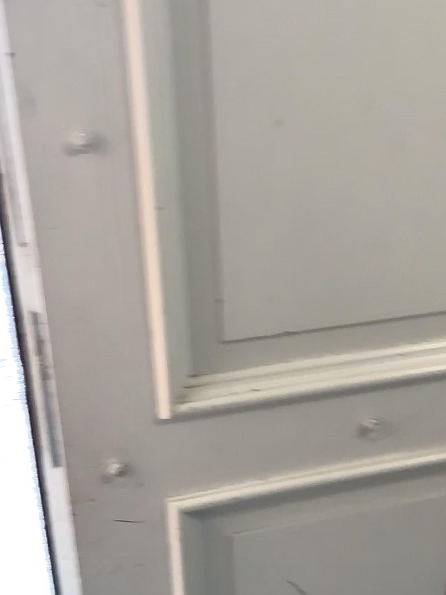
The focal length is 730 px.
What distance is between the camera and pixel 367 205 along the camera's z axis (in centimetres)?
90

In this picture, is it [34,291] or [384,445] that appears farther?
[384,445]

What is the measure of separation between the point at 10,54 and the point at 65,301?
0.27 metres

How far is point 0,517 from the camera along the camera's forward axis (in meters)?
2.67

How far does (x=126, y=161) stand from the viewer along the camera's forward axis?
0.80 m

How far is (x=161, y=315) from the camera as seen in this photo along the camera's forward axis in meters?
0.86

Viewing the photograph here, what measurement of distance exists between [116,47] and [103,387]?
393 mm

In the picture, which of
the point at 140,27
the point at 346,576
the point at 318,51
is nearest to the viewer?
the point at 140,27

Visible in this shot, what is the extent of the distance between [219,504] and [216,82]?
0.55m

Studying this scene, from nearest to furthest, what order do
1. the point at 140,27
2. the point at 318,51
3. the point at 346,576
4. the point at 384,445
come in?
the point at 140,27 < the point at 318,51 < the point at 384,445 < the point at 346,576

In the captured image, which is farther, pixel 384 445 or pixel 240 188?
pixel 384 445

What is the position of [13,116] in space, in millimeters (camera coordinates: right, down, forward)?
(-226, -195, 789)

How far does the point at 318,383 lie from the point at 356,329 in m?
0.09

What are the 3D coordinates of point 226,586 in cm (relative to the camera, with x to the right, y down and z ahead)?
(1, 42, 106)

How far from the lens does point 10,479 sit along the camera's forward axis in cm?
290

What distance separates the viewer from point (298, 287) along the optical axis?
0.92 m

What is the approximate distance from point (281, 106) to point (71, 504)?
22.0 inches

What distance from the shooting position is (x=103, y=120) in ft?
2.58

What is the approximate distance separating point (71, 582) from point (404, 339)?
21.9 inches

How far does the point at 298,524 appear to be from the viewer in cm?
104

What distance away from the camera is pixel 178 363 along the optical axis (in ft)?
2.96

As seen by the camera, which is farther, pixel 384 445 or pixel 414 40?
pixel 384 445

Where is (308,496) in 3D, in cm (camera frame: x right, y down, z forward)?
(12, 28, 104)
